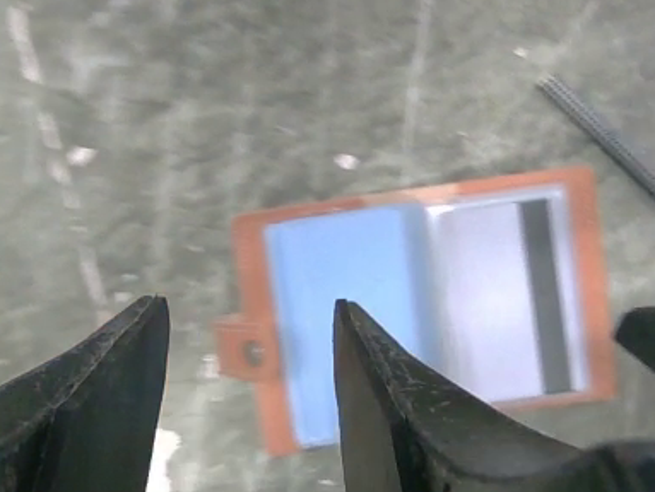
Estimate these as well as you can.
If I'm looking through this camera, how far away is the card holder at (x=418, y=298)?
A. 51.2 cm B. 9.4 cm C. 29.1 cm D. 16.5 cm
C.
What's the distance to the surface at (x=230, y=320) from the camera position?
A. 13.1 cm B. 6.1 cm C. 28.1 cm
C.
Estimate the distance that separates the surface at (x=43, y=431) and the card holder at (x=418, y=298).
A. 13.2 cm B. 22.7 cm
B.
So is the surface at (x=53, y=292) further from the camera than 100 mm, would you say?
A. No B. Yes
B.
